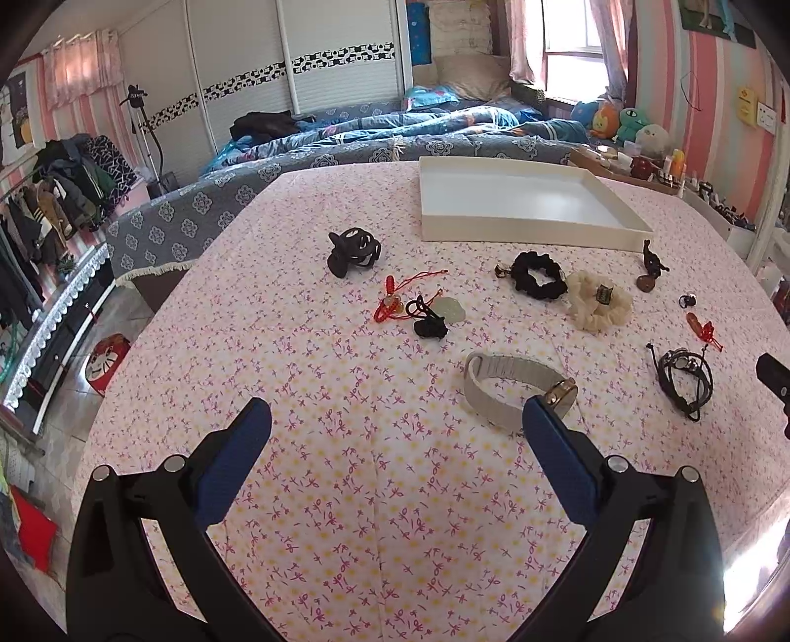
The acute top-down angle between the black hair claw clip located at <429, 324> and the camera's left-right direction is 67°.
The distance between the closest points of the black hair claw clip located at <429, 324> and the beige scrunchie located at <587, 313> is 4 in.
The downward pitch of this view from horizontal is 46°.
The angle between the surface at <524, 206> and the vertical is 89°.
